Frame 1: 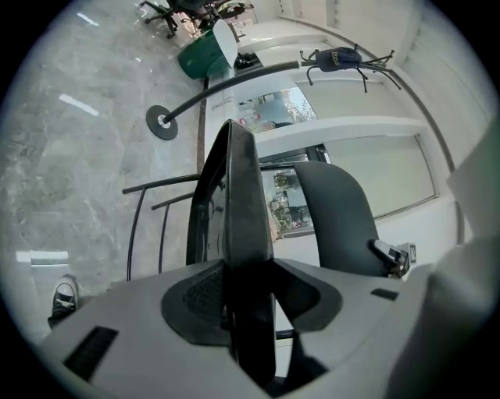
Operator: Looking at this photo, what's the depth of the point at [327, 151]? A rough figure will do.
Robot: It's 884 mm away.
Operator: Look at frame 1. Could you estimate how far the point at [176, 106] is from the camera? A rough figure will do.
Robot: 787 mm.
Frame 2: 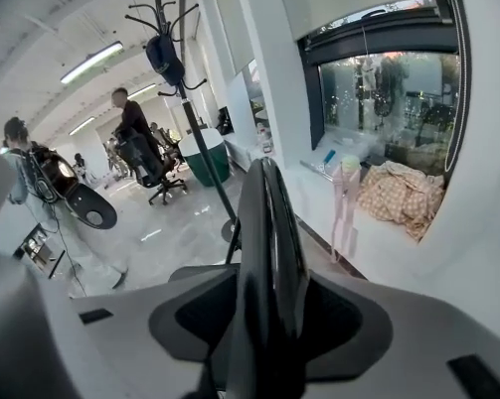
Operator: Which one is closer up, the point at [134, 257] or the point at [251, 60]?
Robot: Pretty sure it's the point at [251, 60].
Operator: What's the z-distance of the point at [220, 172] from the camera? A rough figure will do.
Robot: The depth is 2034 mm.
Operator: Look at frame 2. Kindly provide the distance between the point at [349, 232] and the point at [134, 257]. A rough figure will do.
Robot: That's roughly 1858 mm.
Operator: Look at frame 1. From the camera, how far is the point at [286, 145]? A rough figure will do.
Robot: The point at [286, 145] sits about 939 mm away.
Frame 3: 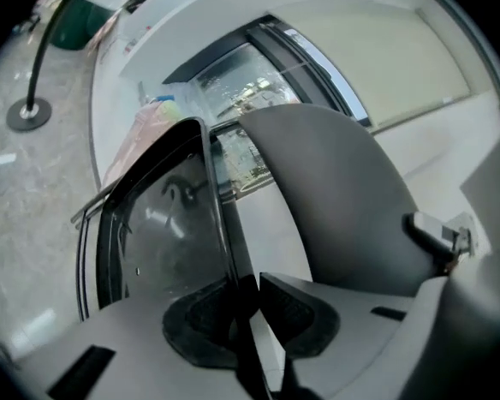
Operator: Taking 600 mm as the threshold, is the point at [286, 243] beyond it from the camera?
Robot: Nope
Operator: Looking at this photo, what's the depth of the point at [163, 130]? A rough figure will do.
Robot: Maybe 323 mm.
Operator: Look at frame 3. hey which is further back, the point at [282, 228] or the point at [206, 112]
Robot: The point at [206, 112] is further away.
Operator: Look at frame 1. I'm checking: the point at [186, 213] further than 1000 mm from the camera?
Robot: Nope
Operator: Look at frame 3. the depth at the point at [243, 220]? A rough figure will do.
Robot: I'd estimate 274 mm.
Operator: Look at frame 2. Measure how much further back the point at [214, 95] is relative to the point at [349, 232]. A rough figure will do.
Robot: The gap is 2127 mm.
